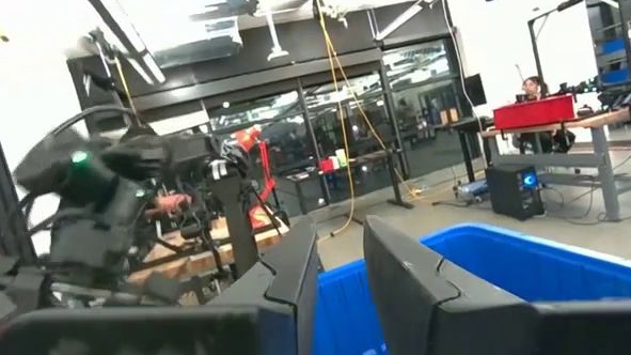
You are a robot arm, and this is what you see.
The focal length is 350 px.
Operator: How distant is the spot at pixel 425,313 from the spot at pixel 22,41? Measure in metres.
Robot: 2.92 m
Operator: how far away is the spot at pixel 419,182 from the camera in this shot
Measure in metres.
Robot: 5.40 m
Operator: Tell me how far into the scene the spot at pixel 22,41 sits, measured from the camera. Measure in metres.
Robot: 2.14 m
